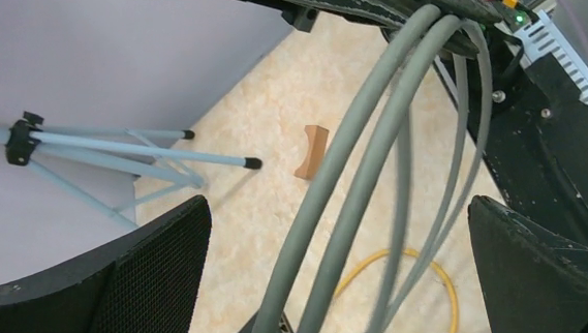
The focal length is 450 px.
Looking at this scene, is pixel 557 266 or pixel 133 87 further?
pixel 133 87

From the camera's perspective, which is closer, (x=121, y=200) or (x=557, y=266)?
(x=557, y=266)

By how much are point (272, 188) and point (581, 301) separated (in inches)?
24.69

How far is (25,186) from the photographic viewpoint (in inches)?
35.85

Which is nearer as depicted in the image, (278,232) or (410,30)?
(410,30)

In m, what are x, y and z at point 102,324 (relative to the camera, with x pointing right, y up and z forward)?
(-0.035, -0.029, 0.087)

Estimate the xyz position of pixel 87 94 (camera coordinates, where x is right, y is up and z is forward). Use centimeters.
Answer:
(-38.2, 13.5, 86.8)

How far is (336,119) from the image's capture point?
63.6cm

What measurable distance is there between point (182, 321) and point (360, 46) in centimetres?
56.7

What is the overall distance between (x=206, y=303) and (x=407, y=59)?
68.9cm

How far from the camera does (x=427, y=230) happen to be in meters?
0.493

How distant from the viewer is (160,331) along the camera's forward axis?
0.368 ft

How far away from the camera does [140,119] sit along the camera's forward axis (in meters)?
0.948

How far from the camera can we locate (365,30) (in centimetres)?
63.6

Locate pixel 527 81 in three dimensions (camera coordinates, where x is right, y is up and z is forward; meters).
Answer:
(0.244, 0.089, 0.439)

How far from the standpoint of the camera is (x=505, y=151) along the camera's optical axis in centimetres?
44.5

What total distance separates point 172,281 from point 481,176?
41.4cm

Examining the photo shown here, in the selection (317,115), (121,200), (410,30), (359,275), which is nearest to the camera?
(410,30)

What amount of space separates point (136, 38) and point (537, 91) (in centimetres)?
64.1

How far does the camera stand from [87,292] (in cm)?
8.2

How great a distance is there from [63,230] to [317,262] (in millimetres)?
575

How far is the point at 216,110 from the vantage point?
0.866m

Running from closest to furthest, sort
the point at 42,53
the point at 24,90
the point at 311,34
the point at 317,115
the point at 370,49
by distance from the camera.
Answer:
the point at 370,49 < the point at 317,115 < the point at 311,34 < the point at 42,53 < the point at 24,90
